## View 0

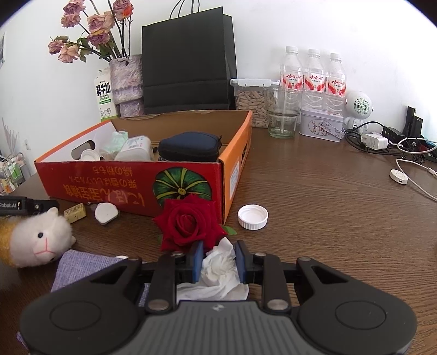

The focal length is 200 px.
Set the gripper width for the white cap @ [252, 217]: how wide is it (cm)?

3.1 centimetres

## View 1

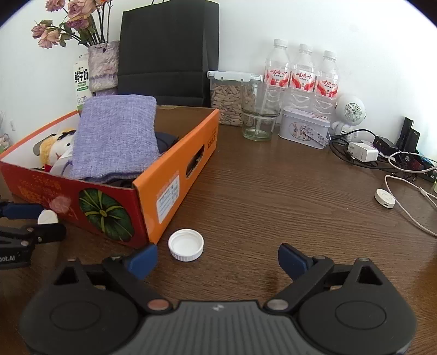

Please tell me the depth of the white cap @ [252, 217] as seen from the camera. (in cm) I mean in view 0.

20.3 centimetres

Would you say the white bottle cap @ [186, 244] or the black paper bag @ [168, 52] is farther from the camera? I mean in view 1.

the black paper bag

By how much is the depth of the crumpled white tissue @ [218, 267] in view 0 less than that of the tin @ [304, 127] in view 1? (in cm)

25.8 centimetres

